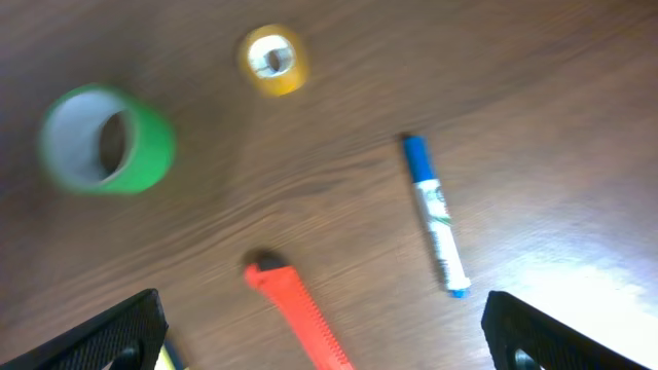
Does the small yellow tape roll at (272, 58) fit in 0.04 m of space side to side? No
Find the distance between the small yellow tape roll at (272, 58) and the green tape roll at (78, 114). Report lengths in m. Tell me briefly. Roughly 0.182 m.
